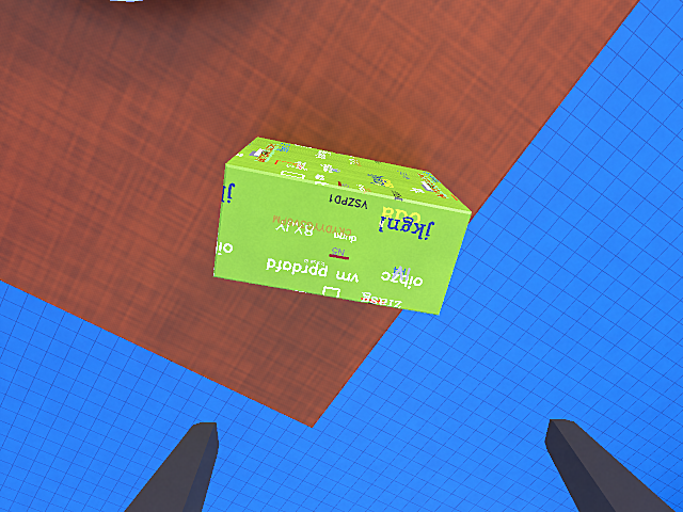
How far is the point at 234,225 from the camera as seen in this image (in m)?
0.16

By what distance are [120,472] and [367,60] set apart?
1470 mm

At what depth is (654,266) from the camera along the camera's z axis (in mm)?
1111

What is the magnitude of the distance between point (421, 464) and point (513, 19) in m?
1.35

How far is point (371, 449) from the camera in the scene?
4.278 ft

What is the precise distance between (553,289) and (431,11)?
1066 millimetres

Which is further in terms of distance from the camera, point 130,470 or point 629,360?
point 130,470

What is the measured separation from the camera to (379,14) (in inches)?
7.92

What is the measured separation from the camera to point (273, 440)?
4.203 feet

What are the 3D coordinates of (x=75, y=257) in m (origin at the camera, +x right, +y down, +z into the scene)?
(-0.142, 0.001, 0.240)

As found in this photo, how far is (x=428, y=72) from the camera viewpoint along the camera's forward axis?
0.690ft

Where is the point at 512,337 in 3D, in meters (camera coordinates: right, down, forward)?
(0.448, 0.213, 1.176)

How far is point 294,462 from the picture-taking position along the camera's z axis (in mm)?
1314

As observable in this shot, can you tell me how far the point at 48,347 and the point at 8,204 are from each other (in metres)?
1.12

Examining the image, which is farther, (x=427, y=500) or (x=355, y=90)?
(x=427, y=500)

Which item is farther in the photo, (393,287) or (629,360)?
(629,360)

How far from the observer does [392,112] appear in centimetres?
21.7
